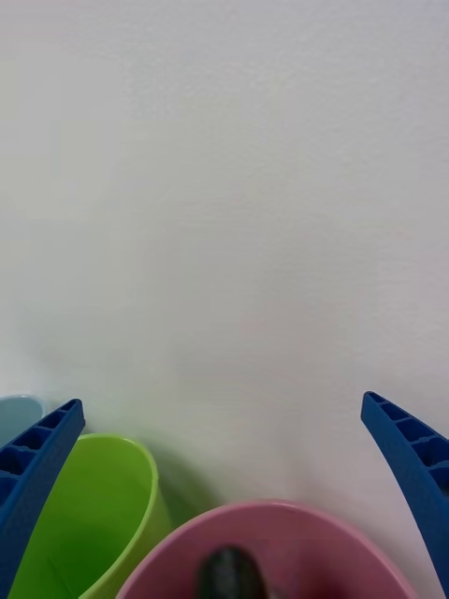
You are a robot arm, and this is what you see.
* **depth of the pink bin at (x=282, y=547):** 9.7 in
* **the pink bin at (x=282, y=547) distance from the point at (x=383, y=182):** 9.4 in
* **Distance (the point at (x=26, y=420), the point at (x=373, y=550)):** 15.9 in
* **closer to viewer the point at (x=192, y=559) vs the point at (x=383, y=182):** the point at (x=383, y=182)
